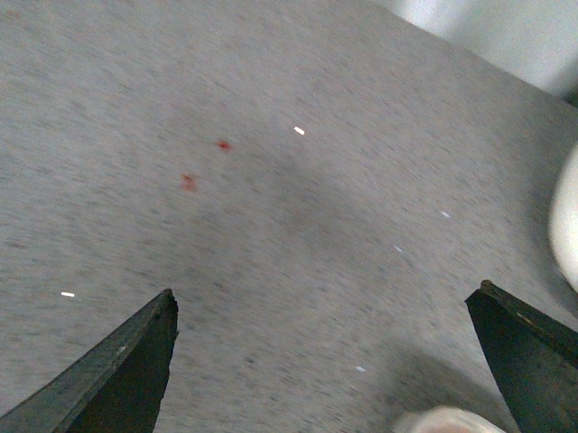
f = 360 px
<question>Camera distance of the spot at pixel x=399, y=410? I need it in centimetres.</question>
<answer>22.7 centimetres.</answer>
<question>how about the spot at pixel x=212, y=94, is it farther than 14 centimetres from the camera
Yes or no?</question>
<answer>Yes.</answer>
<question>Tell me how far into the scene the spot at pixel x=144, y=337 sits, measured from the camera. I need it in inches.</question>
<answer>3.0 inches.</answer>
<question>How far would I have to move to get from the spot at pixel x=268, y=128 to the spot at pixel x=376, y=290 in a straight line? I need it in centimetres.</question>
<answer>16.6 centimetres.</answer>
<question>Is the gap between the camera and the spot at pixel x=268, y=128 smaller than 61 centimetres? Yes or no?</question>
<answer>Yes.</answer>
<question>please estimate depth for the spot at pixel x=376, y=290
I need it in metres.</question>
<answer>0.264 metres.</answer>
